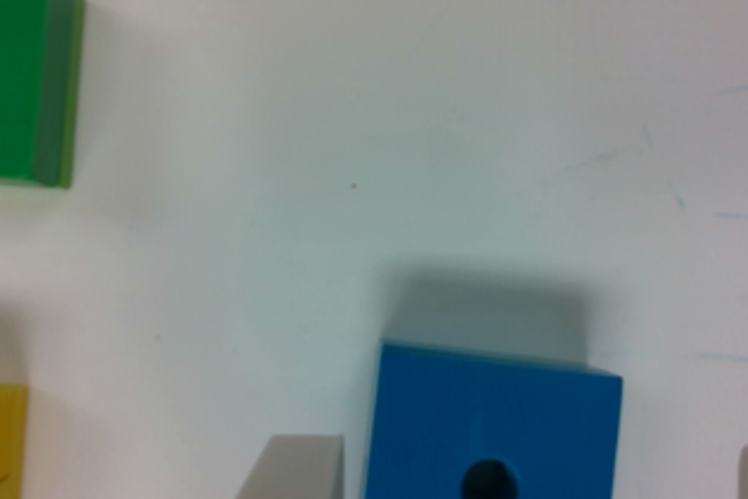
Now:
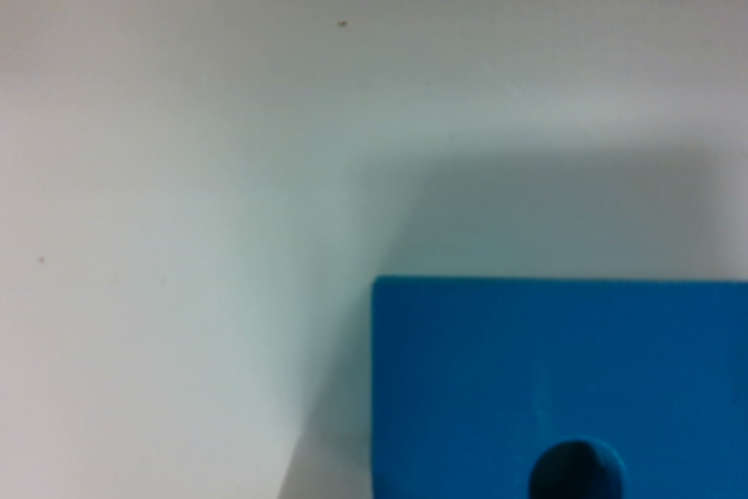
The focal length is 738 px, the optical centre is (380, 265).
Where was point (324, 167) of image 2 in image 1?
[342, 276]
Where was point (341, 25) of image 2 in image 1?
[353, 187]
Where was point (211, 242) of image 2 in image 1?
[267, 323]
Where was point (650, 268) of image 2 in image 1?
[553, 347]
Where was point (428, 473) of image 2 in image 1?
[399, 476]
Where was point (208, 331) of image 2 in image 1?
[264, 380]
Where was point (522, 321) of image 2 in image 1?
[458, 386]
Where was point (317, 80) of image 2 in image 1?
[339, 221]
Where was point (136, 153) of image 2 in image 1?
[222, 265]
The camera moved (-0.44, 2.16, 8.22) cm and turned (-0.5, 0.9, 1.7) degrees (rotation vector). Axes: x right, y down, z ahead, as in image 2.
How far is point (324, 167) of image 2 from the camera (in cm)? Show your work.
Same point in image 1: (342, 276)
Lens distortion: small
Corrected for the turn = (342, 276) rotated by (0.5, -0.9, -1.7) degrees = (331, 271)
Shift in y = 271 - 167 = 104 px
Pixels from centre = 271 - 265 = 6 px
Depth = (focal length * move down - pixels from centre * move ahead) / shift = (738 * 2.16 - 6 * 8.22) / 104 = (1594.08 - 49.32) / 104 = 1544.76 / 104 = 14.9 cm
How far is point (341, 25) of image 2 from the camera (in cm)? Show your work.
Same point in image 1: (353, 187)
Lens distortion: small
Corrected for the turn = (353, 187) rotated by (0.5, -0.9, -1.7) degrees = (339, 181)
Shift in y = 181 - 25 = 156 px
Pixels from centre = 181 - 265 = -84 px
Depth = (focal length * move down - pixels from centre * move ahead) / shift = (738 * 2.16 - (-84) * 8.22) / 156 = (1594.08 - (-690.48)) / 156 = 2284.56 / 156 = 14.6 cm
